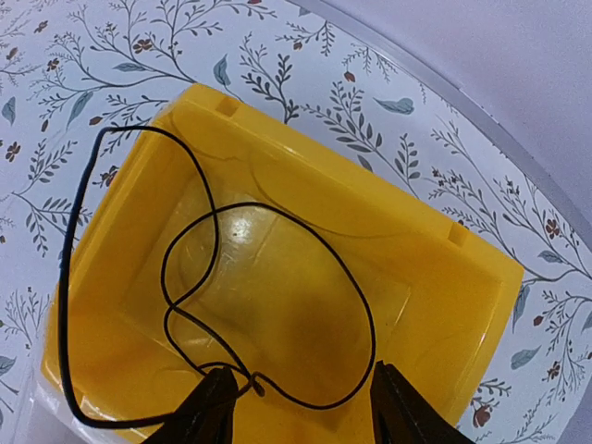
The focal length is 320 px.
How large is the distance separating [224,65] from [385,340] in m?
0.201

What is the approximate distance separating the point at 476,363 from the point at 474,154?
152mm

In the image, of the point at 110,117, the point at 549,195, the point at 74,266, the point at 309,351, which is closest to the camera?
the point at 74,266

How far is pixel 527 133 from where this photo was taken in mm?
202

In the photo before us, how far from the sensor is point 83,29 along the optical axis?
197 mm

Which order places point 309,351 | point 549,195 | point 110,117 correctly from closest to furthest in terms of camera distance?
1. point 309,351
2. point 110,117
3. point 549,195

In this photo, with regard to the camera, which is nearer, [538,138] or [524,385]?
[524,385]

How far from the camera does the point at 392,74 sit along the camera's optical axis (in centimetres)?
19.9

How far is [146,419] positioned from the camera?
0.083 meters

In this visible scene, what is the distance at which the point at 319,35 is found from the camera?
0.203 meters

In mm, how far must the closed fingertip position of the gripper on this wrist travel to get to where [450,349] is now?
56

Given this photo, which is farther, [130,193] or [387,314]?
[387,314]

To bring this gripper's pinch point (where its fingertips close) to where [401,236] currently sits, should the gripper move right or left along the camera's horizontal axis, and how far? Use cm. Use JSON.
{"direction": "right", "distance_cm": 3.5}

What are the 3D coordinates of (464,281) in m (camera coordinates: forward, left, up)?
(0.105, -0.062, -0.023)

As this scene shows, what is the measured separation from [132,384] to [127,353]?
2.5cm

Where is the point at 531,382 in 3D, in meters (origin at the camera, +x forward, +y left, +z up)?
(0.163, -0.169, -0.117)

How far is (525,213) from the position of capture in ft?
0.613

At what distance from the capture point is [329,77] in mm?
196

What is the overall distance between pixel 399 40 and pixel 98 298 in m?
0.275

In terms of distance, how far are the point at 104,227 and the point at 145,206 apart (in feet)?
0.081

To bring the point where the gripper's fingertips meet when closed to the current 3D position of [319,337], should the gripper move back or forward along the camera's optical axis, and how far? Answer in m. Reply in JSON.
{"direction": "forward", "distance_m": 0.068}

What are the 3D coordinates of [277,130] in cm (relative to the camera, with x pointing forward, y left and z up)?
(10.1, 0.6, 2.9)

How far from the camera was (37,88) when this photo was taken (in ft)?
0.601

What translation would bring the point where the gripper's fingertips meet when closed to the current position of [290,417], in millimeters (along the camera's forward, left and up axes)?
(56, 5, -56)

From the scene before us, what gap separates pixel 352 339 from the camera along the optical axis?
162 mm

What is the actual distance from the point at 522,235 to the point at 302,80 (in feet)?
0.610
